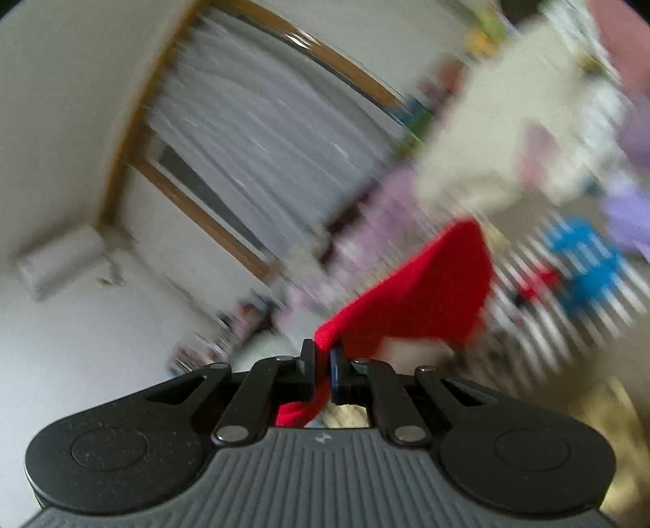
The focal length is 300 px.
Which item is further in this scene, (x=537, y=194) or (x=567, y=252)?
(x=537, y=194)

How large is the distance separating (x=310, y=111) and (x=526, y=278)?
145.7 centimetres

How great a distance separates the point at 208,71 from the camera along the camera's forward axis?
4.970 ft

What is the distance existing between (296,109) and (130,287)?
6.265 ft

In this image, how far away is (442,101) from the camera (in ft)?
4.393

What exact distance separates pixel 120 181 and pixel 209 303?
134.2cm

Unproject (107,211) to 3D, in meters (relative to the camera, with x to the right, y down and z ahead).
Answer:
(-1.924, -0.567, 2.195)

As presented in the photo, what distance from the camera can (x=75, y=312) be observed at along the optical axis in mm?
1741

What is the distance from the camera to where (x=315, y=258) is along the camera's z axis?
5.447 ft

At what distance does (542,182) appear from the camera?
51.8 centimetres

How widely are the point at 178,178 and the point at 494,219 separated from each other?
213.6cm

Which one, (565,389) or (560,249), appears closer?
(565,389)

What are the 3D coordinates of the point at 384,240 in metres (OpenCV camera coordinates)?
(0.285, -0.153, 1.341)

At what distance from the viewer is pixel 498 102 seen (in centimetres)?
59.6

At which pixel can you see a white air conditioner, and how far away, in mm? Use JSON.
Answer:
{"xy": [61, 264], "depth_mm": 1728}

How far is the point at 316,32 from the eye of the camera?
133.5 cm

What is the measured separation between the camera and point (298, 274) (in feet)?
5.573

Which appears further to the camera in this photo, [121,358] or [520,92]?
[121,358]
